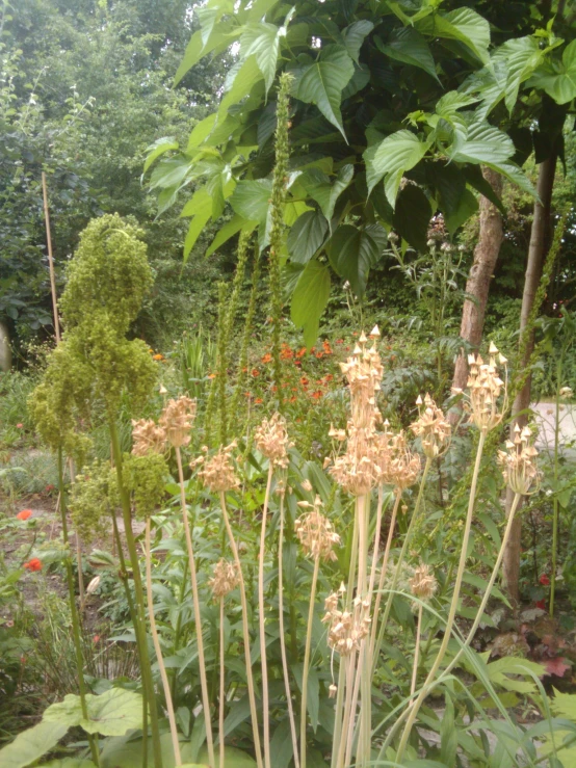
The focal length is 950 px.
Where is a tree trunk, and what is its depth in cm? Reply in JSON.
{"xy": [525, 315], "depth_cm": 369.5}
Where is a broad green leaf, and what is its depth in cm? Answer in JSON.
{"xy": [325, 82], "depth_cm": 212.7}
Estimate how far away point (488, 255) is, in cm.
428.1
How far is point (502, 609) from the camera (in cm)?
401.8
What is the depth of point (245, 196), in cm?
219.4
